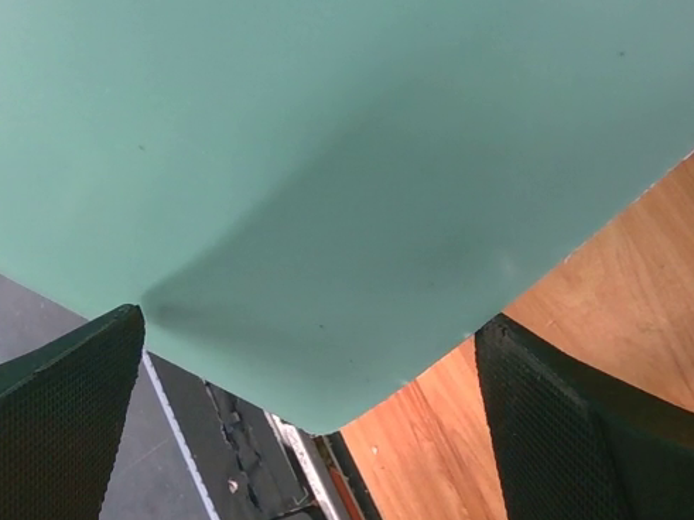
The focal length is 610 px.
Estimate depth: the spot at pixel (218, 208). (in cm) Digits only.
12.6
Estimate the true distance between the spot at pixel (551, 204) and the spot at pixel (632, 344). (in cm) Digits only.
16.9
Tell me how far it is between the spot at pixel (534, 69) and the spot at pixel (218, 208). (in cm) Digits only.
6.7
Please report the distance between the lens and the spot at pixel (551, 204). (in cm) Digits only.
11.7
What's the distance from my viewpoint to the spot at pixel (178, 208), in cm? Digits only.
12.7
